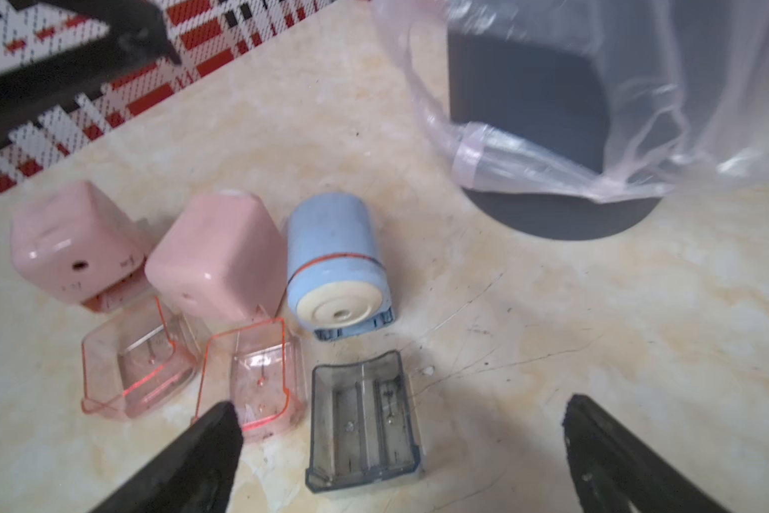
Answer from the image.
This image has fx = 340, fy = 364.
Q: For alignment with the pink sharpener @ (x=216, y=267), is a rightward move of the end effector required? Answer yes or no.
A: No.
Q: How far should I advance the hand so its fingertips are level with the pink sharpener @ (x=216, y=267)? I need it in mm. Tell me briefly.
A: Approximately 106 mm.
